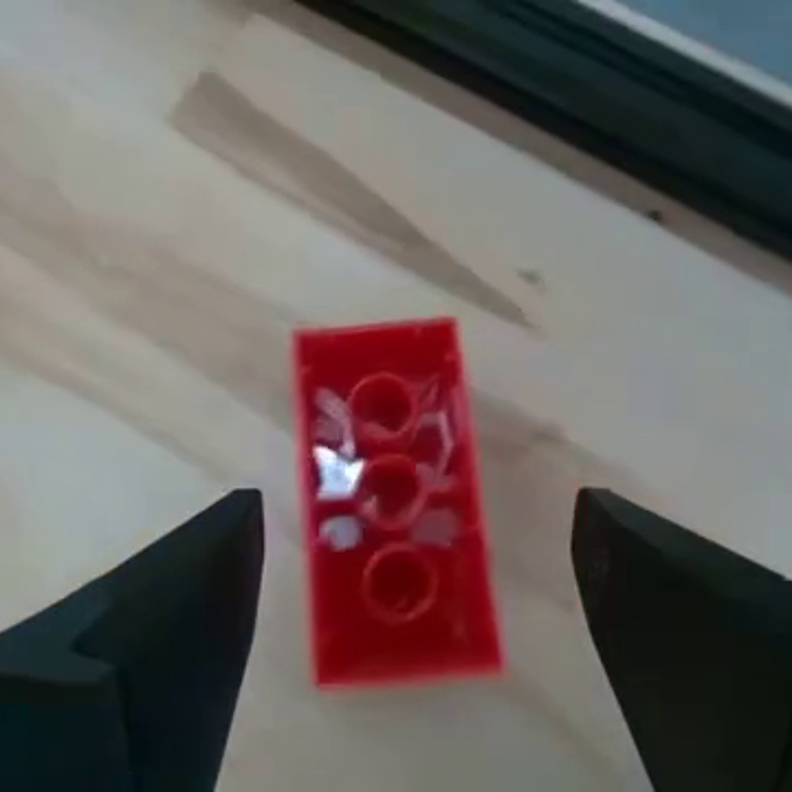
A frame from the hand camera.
[request] In the end effector's frame, what displacement reaches the red studded plastic brick in millimetres?
[reply] Left by 3 mm, down by 11 mm, forward by 14 mm
